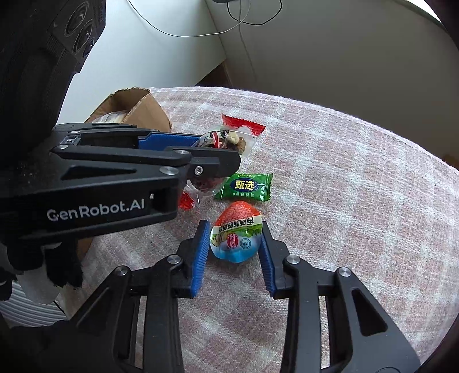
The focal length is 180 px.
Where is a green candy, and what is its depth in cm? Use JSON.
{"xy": [254, 187], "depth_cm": 14.0}
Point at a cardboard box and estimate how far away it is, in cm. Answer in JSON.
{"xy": [145, 113], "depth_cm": 17.0}
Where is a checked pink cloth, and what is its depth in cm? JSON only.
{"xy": [361, 198], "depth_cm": 11.4}
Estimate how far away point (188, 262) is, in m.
0.077
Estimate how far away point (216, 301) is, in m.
0.109
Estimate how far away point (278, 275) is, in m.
0.070
